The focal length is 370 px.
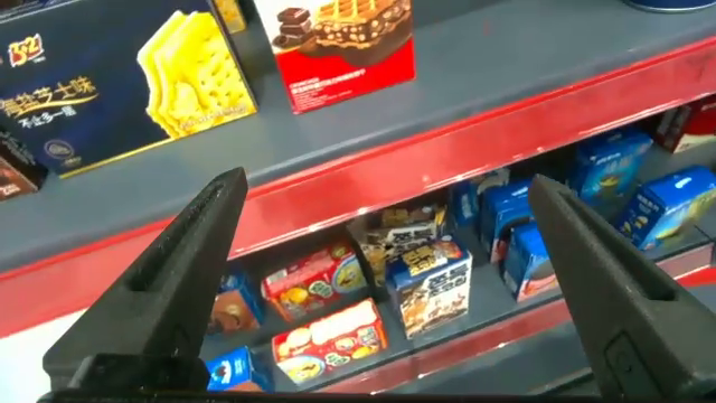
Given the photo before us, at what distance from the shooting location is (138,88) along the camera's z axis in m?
0.26

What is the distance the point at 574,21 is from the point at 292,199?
0.911 ft

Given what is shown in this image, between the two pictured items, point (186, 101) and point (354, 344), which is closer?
point (186, 101)

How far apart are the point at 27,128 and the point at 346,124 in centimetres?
22.8

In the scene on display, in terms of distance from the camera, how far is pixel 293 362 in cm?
52.6

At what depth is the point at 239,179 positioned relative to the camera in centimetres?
11.9

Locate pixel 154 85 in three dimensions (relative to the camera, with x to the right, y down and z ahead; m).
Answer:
(-0.145, -0.084, 0.259)

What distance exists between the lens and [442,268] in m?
0.48

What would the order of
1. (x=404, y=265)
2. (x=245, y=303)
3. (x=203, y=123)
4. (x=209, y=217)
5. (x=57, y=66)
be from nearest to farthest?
1. (x=209, y=217)
2. (x=57, y=66)
3. (x=203, y=123)
4. (x=404, y=265)
5. (x=245, y=303)

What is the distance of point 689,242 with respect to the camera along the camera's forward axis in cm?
60.5

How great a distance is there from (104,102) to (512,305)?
22.96 inches

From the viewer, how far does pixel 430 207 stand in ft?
1.78

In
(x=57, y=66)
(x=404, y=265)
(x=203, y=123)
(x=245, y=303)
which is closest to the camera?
(x=57, y=66)

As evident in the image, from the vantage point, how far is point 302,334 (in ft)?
1.72

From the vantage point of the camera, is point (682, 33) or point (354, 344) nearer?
point (682, 33)

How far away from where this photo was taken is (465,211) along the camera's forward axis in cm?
67.1

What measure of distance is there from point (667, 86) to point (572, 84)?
0.08 m

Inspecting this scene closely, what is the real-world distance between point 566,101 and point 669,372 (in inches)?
9.16

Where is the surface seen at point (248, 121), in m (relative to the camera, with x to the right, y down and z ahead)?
(-0.088, -0.066, 0.292)

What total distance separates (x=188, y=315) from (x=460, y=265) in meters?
0.44

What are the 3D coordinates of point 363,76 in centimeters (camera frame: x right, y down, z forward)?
(0.3, -9.5, 27.2)

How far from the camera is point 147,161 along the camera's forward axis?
284 millimetres

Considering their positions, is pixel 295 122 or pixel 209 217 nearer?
pixel 209 217
